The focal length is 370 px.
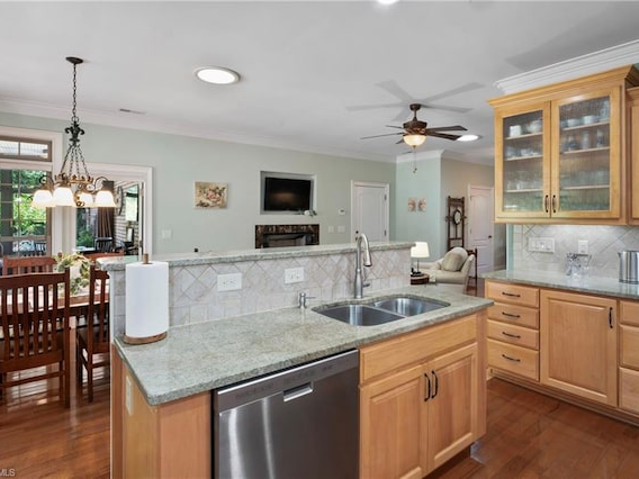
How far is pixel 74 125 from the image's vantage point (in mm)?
3349

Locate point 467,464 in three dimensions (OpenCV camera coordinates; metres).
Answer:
(0.82, 1.25, 2.01)

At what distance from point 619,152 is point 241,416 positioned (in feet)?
9.51

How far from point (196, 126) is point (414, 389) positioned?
4.58m

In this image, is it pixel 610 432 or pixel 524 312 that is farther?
pixel 524 312

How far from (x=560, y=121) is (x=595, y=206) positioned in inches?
27.2

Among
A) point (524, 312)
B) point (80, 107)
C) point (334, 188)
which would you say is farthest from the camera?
point (334, 188)

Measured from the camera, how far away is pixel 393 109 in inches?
166

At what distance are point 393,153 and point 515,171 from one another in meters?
4.21

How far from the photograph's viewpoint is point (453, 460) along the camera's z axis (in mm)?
2027

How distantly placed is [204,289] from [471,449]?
5.91 feet

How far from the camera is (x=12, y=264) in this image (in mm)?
3409

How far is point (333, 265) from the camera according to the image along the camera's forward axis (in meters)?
2.13

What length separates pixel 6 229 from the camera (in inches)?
160

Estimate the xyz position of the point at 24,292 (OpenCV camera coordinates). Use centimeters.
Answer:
(-193, 35, 243)

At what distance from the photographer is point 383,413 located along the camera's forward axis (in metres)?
1.58

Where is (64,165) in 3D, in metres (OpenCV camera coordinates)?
(-2.91, -0.84, 4.25)

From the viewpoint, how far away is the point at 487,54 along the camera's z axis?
9.01 feet

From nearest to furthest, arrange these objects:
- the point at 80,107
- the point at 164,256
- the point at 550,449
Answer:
1. the point at 164,256
2. the point at 550,449
3. the point at 80,107

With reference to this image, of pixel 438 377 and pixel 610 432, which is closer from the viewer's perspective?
pixel 438 377

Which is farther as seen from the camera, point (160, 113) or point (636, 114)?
point (160, 113)

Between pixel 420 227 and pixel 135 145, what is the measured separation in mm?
5116

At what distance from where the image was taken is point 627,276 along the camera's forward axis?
2.60m
